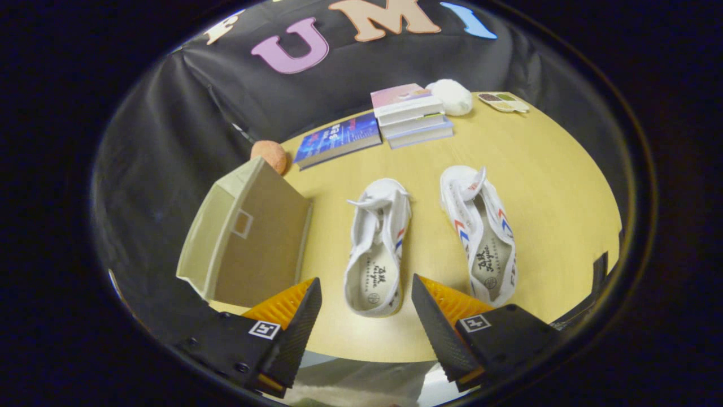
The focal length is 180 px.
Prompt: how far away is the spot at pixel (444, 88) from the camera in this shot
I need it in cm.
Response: Approximately 35.2 cm.

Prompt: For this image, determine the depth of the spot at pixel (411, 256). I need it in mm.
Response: The camera is 265 mm from the spot at pixel (411, 256).

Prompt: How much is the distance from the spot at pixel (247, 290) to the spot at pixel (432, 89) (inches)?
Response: Best guess: 25.4 in.

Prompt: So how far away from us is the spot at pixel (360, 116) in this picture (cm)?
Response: Approximately 53.1 cm.

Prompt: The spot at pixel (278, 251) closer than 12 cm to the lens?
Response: No

